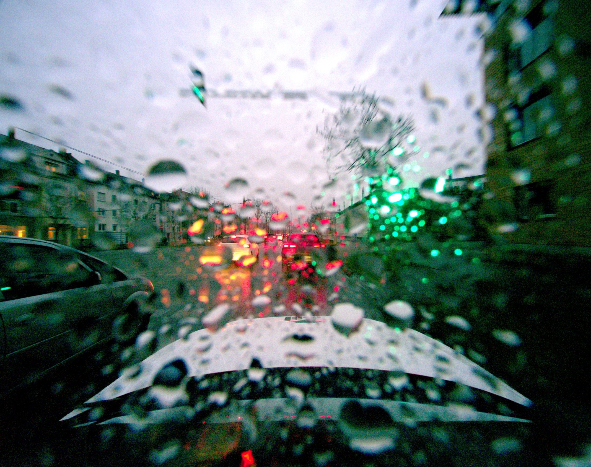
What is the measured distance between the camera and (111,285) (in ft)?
9.28

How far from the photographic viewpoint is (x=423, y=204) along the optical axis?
29176mm

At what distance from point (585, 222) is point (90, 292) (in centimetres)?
1310

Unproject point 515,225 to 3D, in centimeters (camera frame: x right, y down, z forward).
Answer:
(974, -31, 998)

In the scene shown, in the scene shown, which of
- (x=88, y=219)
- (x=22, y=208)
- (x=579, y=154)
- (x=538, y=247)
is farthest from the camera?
(x=88, y=219)

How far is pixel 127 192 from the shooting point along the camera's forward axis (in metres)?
50.8

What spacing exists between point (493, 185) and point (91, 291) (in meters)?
15.1

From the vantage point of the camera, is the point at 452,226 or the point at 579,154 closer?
the point at 579,154

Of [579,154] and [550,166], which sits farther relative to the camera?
[550,166]

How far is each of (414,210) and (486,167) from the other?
18.8m

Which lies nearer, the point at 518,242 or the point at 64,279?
the point at 64,279

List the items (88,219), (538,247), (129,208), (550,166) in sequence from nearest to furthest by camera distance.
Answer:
(550,166)
(538,247)
(88,219)
(129,208)

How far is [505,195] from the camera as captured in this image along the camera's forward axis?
34.1 feet

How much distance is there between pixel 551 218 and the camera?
8.49m

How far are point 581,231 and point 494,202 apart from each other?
373 centimetres

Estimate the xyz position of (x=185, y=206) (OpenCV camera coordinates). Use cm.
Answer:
(-4087, -899, 7905)

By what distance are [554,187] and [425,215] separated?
21935 millimetres

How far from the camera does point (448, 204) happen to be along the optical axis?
2906 centimetres

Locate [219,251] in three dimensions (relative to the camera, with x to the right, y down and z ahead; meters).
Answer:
(-3.73, 0.90, 10.36)

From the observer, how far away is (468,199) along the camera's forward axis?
28991mm

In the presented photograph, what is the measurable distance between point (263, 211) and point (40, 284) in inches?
1509

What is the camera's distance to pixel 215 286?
1010 cm

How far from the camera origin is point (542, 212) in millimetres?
9223
